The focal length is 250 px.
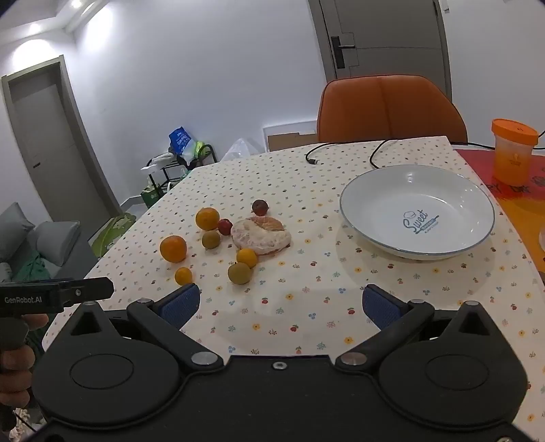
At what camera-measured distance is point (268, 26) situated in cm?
134.5

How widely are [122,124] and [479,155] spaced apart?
2.71 meters

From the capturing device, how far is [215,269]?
325 mm

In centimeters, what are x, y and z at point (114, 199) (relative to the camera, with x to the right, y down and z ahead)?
(-188.5, -28.9, 244.9)

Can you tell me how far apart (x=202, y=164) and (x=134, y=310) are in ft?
6.45

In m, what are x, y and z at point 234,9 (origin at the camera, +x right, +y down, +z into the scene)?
(-0.324, -1.527, 1.286)

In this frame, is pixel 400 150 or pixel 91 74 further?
pixel 91 74

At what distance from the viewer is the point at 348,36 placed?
4.183 ft

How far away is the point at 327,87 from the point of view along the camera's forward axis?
64.9 centimetres

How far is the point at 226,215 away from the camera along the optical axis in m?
0.43

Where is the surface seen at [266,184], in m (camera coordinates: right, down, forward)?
(-0.026, -0.079, 0.495)

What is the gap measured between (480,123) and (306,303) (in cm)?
148.6

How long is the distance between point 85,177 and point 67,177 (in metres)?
0.24

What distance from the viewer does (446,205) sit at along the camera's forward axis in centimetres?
30.6

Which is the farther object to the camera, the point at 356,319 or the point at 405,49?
the point at 405,49

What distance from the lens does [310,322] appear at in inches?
9.04

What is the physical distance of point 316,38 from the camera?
134.3 cm

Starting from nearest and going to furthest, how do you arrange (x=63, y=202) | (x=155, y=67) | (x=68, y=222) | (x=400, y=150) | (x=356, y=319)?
(x=356, y=319) < (x=400, y=150) < (x=68, y=222) < (x=155, y=67) < (x=63, y=202)

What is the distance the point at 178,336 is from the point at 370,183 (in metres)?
0.35

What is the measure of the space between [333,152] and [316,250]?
1.068 ft

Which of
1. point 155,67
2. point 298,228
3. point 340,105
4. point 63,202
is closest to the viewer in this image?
point 298,228

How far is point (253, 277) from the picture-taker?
294mm

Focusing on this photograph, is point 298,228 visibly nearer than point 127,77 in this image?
Yes
